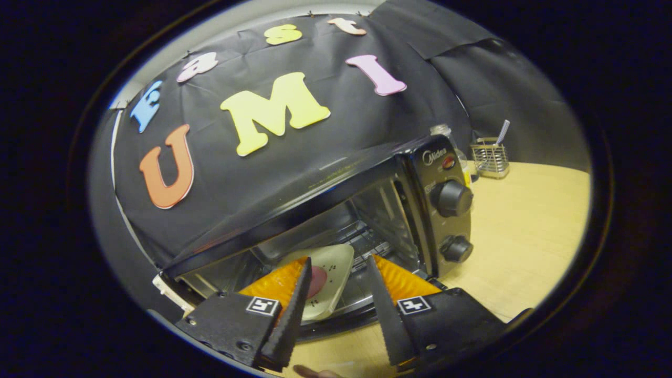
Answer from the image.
**Question:** I'd like the distance from the camera to point column 470, row 138.
1: 26.4in 2: 8.0in 3: 17.7in 4: 11.9in
**Answer:** 1

**Question:** I'd like the distance from the camera to point column 264, row 76.
1: 36.9in 2: 18.4in
**Answer:** 2

**Question:** I'd like the distance from the camera to point column 355, row 104.
1: 21.7in 2: 14.1in 3: 9.1in
**Answer:** 1

**Question:** I'd like the distance from the camera to point column 216, row 206.
1: 33.7in 2: 18.7in
**Answer:** 2

**Question:** I'd like the distance from the camera to point column 456, row 230.
1: 9.6in 2: 5.4in
**Answer:** 2

**Question:** I'd like the distance from the camera to point column 243, row 187.
1: 36.7in 2: 10.4in 3: 19.6in 4: 68.8in
**Answer:** 3

**Question:** distance from camera to point column 395, row 72?
1: 22.2in 2: 15.9in
**Answer:** 1

